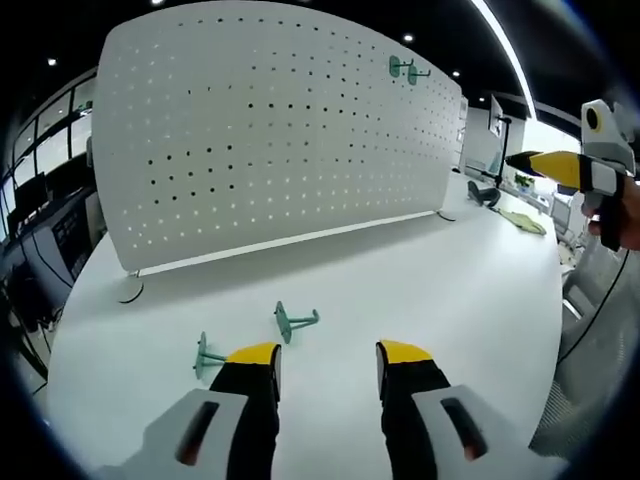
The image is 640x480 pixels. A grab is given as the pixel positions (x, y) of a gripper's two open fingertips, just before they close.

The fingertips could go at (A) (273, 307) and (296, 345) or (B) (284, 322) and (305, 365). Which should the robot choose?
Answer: A

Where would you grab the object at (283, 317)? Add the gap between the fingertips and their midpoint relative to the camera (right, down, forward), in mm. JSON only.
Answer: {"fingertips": [[267, 328], [299, 321]], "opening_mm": 32, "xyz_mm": [-40, 77, 190]}

